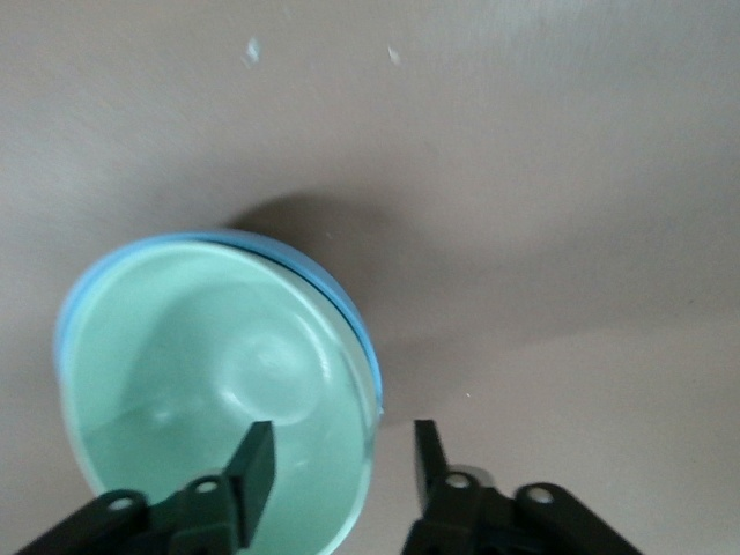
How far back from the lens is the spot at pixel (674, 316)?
21.9 centimeters
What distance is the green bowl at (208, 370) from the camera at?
21.4 centimeters
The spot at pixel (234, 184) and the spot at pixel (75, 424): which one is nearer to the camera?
the spot at pixel (75, 424)
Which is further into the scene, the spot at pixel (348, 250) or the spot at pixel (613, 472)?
the spot at pixel (613, 472)
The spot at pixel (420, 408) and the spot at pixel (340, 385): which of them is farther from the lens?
the spot at pixel (420, 408)
